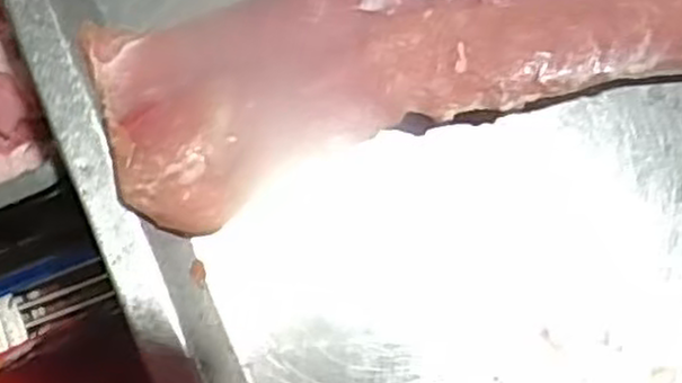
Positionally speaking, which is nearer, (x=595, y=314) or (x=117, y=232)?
(x=117, y=232)

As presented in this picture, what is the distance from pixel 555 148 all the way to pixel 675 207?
8.1 cm

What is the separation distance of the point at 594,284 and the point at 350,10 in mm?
224

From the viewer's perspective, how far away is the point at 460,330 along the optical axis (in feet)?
1.744

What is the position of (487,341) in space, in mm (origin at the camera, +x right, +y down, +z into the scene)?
(88, 92, 525)

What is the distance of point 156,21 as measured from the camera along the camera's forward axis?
1.699ft

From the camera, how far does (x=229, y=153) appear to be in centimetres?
47.0

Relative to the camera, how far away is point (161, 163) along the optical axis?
0.461 meters

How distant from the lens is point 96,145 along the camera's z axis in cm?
49.1

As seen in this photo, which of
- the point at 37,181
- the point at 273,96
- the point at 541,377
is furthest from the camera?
the point at 37,181

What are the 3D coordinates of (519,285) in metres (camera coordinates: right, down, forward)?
(0.108, 0.058, 0.532)

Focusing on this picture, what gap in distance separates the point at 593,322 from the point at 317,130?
0.685ft

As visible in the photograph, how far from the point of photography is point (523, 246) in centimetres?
53.8

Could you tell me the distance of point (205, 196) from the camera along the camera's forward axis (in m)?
0.470

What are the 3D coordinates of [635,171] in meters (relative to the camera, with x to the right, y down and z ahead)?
(0.180, -0.012, 0.543)

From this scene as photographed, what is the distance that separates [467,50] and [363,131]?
74 mm

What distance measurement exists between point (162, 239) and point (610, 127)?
0.926ft

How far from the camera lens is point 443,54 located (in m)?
0.488

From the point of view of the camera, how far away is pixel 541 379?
52.7 centimetres

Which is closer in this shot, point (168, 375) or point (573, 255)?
point (168, 375)

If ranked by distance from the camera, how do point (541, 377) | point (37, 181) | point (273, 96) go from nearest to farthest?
point (273, 96), point (541, 377), point (37, 181)
